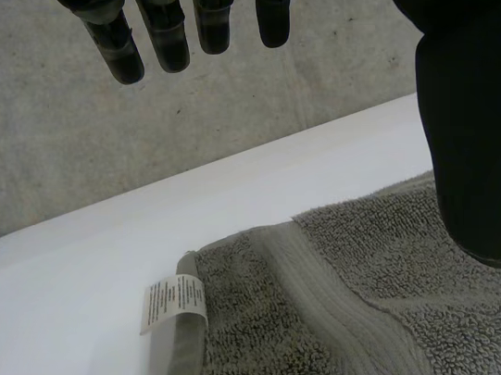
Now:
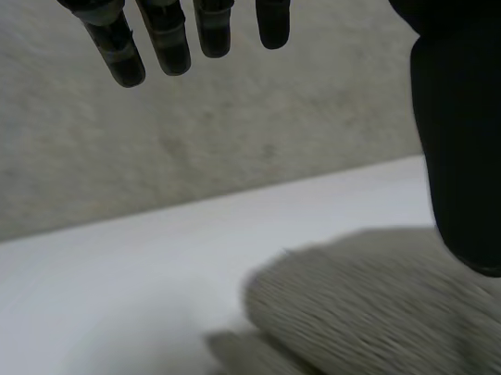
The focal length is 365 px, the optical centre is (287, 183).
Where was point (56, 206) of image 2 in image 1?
[217, 136]
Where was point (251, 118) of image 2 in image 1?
[374, 30]
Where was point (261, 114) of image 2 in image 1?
[384, 24]
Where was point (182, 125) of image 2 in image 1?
[312, 46]
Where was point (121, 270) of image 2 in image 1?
[299, 178]
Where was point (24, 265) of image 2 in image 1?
[213, 184]
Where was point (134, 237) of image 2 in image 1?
[292, 154]
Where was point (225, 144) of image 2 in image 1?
[352, 61]
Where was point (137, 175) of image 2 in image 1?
[278, 101]
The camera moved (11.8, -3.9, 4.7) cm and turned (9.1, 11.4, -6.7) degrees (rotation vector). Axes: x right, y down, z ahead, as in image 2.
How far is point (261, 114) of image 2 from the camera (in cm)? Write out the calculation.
Same point in image 1: (384, 24)
Lens distortion: small
With the camera's turn undone = (384, 24) rotated by (-9.1, -11.4, 6.7) degrees = (319, 100)
Parallax in x = 319 - 261 = 58 px
Pixels from centre = 319 - 287 = 32 px
Depth = (focal length * move right - pixels from centre * move ahead) / parallax = (365 * 11.8 - 32 * 4.7) / 58 = (4307 - 150.4) / 58 = 4156.6 / 58 = 71.7 cm
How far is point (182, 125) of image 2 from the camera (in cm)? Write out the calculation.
Same point in image 1: (312, 46)
Lens distortion: small
With the camera's turn undone = (312, 46) rotated by (-9.1, -11.4, 6.7) degrees = (252, 108)
Parallax in x = 252 - 182 = 70 px
Pixels from centre = 252 - 287 = -35 px
Depth = (focal length * move right - pixels from centre * move ahead) / parallax = (365 * 11.8 - (-35) * 4.7) / 70 = (4307 - (-164.5)) / 70 = 4471.5 / 70 = 63.9 cm
